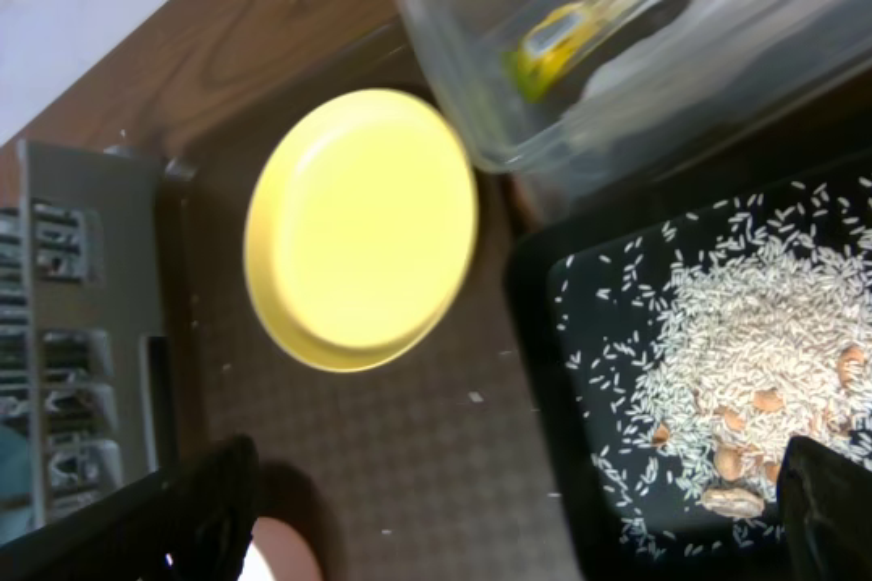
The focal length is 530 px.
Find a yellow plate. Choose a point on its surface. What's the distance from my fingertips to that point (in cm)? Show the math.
Where the fingertips would meet: pixel (511, 482), depth ≈ 9.5 cm
Yellow plate: pixel (364, 207), depth ≈ 35.4 cm
Ahead = object depth - fingertip depth = 35.4 - 9.5 = 25.9 cm
Right of the fingertips ≈ -10.0 cm
Down from the fingertips ≈ -9.0 cm
Total distance = sqrt(ahead^2 + right^2 + down^2) = sqrt(25.9^2 + (-10.0)^2 + (-9.0)^2) = 29.2 cm
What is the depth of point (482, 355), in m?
0.313
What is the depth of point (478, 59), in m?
0.332
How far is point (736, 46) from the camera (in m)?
0.243
